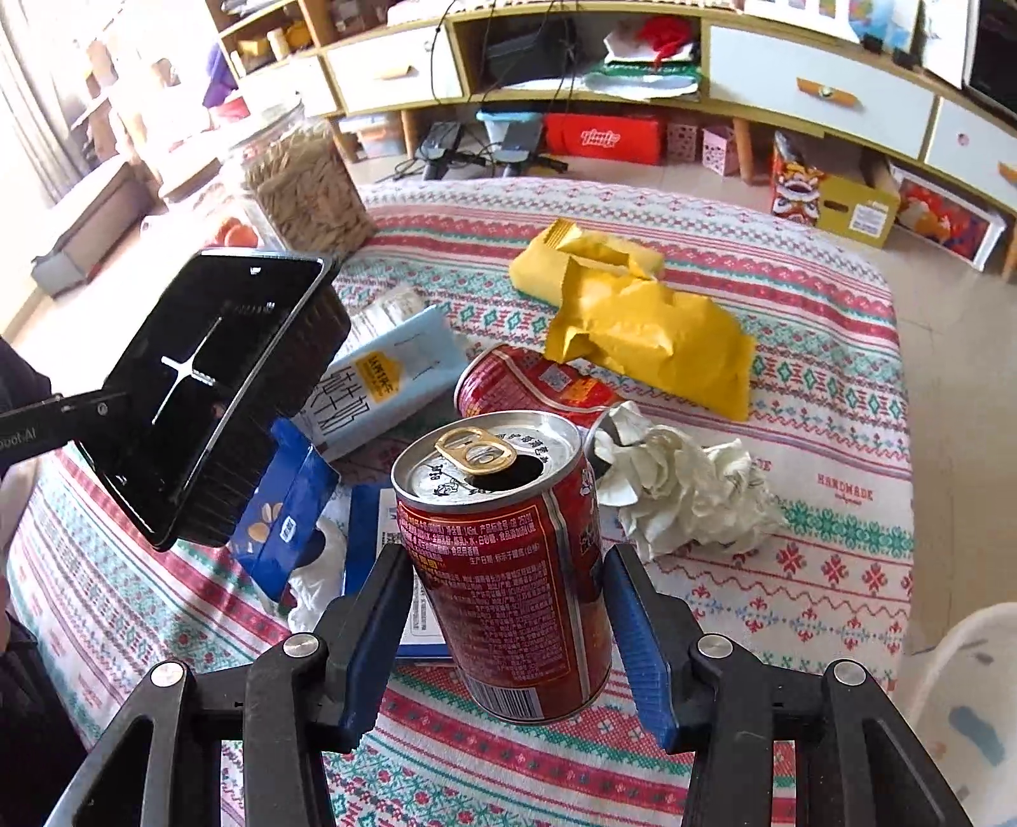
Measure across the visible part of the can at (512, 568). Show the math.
Physical span ≈ 4.3 cm
Edges: (421, 580), (600, 557)
Span in the image = √((600 − 421)² + (580 − 557)²) = 180 px
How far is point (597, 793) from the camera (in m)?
0.134
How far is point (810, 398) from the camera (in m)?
0.214
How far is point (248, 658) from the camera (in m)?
0.183
